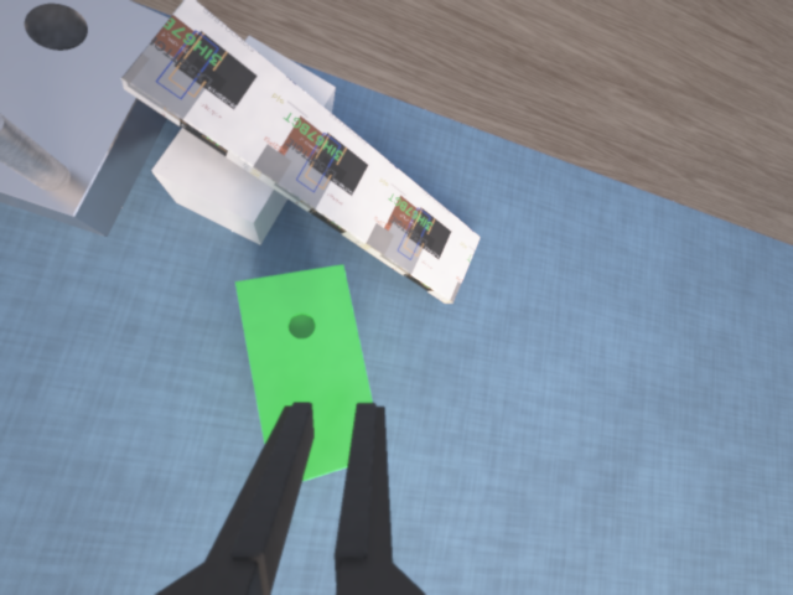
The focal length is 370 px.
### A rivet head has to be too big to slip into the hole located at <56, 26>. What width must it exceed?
2.4 cm.

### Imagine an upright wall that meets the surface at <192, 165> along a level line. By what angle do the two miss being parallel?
90°.

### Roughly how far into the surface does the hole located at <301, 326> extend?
0.5 cm.

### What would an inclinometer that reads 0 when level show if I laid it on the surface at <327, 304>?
0°.

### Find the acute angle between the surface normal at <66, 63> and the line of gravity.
0°.

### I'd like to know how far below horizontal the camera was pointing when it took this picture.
73°.

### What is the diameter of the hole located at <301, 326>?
1.0 cm.

